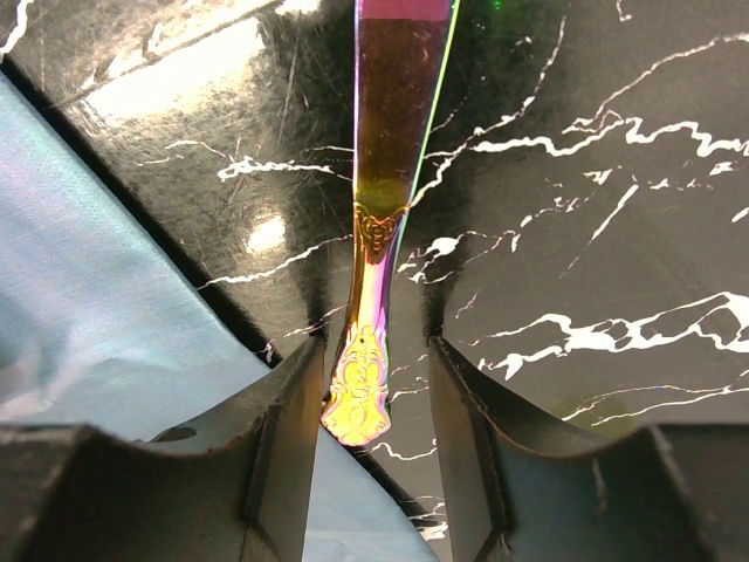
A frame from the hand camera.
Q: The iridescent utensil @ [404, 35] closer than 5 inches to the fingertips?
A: yes
